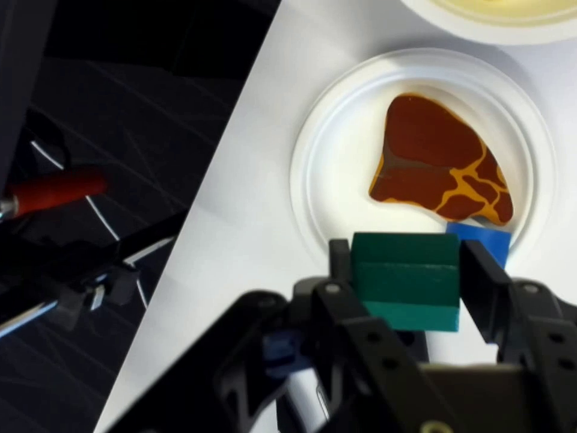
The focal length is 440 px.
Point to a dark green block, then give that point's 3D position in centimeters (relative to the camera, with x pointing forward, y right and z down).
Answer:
(406, 285), at (16.2, 4.4, 2.6)

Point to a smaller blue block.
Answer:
[488, 240]

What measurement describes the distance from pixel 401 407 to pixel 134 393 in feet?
1.119

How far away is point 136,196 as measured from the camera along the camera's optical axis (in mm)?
1184

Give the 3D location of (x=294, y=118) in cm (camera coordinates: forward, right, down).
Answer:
(26.9, 0.4, -6.0)

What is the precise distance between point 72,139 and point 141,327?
1.001 meters

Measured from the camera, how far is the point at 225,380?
0.301 feet

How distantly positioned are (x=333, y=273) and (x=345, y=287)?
0.013 meters

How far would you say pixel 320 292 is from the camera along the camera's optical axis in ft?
0.406

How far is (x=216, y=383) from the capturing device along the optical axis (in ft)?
0.295

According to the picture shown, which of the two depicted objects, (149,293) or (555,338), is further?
(149,293)

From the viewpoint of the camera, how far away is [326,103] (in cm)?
24.7

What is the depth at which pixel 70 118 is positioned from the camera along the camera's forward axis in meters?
1.179

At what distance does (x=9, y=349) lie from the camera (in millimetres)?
1476

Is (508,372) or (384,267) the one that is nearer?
(508,372)

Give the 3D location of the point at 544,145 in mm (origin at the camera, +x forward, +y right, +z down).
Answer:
(226, 137, -38)

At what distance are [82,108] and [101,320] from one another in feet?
1.987

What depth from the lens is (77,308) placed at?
21.7 cm

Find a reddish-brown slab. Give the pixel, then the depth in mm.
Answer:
(434,156), 239 mm

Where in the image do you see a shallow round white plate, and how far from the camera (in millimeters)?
(338, 175), 268 millimeters

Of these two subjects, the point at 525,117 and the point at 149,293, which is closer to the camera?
the point at 525,117
